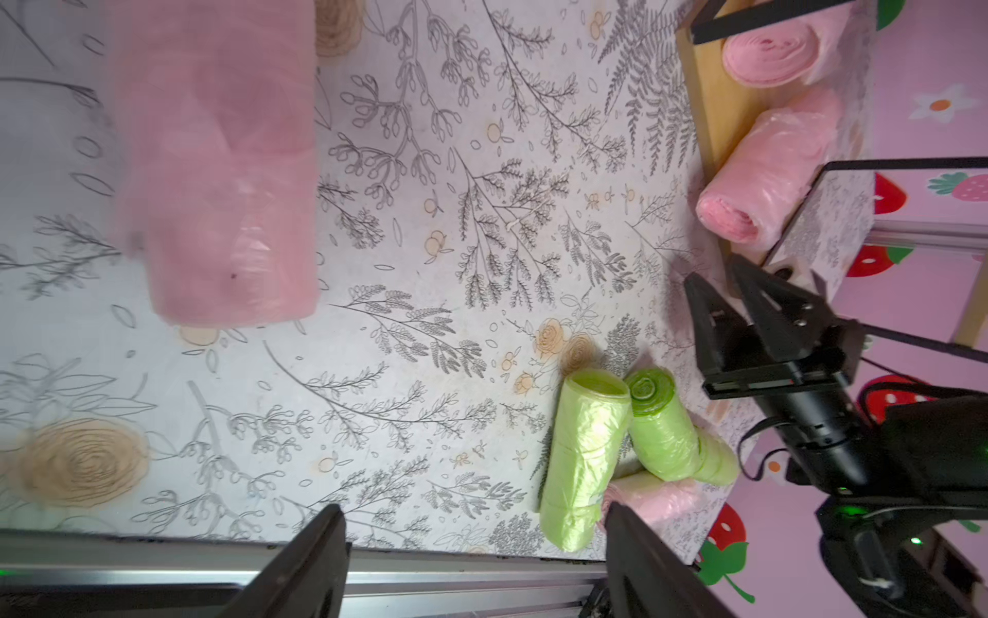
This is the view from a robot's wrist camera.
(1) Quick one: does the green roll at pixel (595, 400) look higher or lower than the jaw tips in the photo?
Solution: Higher.
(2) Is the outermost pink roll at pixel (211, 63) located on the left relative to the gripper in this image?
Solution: Yes.
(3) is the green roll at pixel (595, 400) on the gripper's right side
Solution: Yes.
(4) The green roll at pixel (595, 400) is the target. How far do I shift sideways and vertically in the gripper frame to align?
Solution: Right by 8.4 cm and down by 7.6 cm.
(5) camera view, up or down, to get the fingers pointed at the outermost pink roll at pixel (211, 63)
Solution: up
